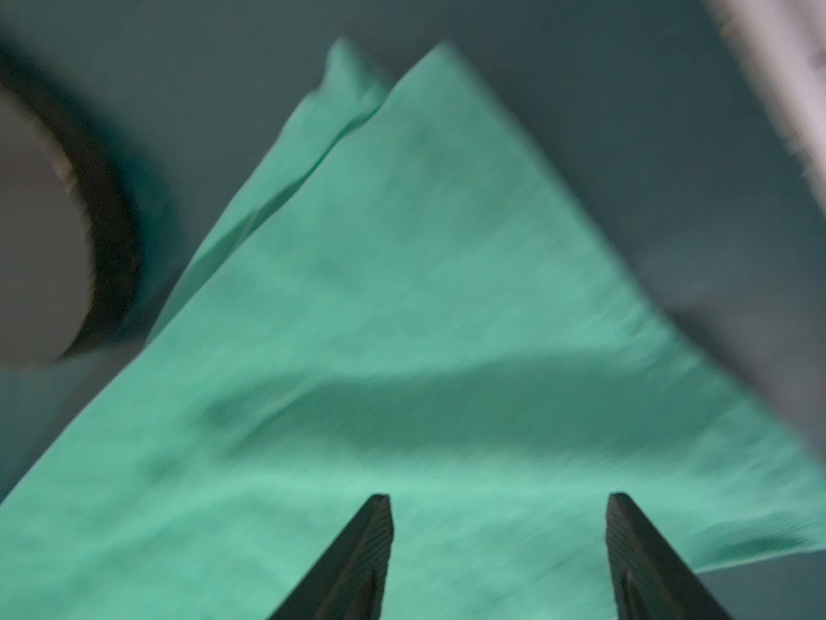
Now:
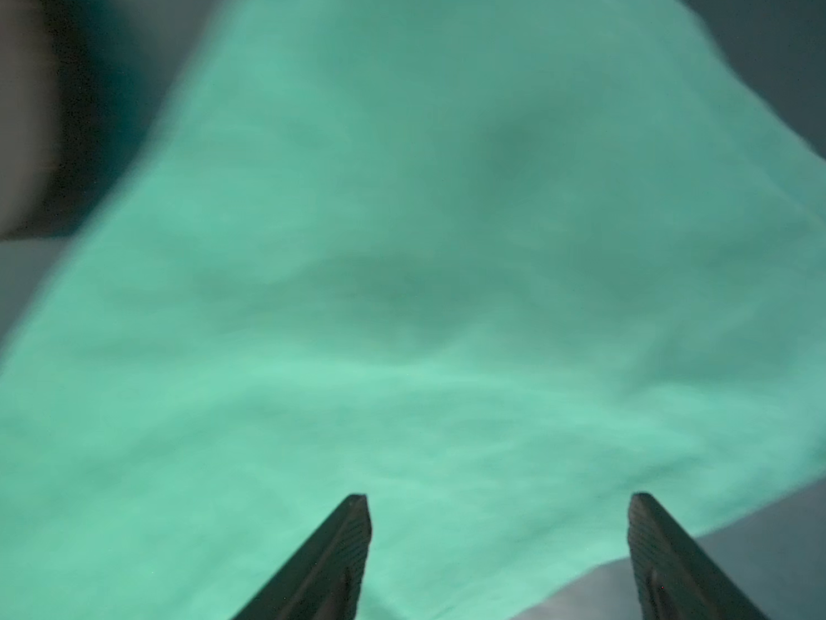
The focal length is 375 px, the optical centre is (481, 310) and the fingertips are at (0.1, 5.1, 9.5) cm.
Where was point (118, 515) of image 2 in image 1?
[132, 601]
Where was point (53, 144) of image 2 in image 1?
[92, 294]
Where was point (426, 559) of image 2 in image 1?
out of view
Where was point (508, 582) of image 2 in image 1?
out of view
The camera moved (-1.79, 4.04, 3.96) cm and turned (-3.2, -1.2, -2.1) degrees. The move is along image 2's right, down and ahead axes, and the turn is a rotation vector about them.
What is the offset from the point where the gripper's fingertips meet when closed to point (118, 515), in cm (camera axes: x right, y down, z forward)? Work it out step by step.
Match in image 1: (132, 601)
Lens distortion: small, but non-square pixels can throw off triangulation
Depth by eye ≈ 19.7 cm
Right of the camera ≈ -19.2 cm
Down from the camera ≈ 10.1 cm
From the fingertips = (right, down, depth) - fingertips = (-19.2, 10.1, 19.7) - (0.1, 5.1, 9.5) = (-19.3, 5.0, 10.2) cm
Would closing now pinch that exact spot? no
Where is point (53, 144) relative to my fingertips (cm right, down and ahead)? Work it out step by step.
Match in image 1: (92, 294)
Lens distortion: small, but non-square pixels can throw off triangulation
Depth by eye ≈ 14.5 cm
Right of the camera ≈ -16.6 cm
Down from the camera ≈ -6.0 cm
From the fingertips = (right, down, depth) - fingertips = (-16.6, -6.0, 14.5) - (0.1, 5.1, 9.5) = (-16.7, -11.1, 5.0) cm
Would closing now pinch that exact spot? no
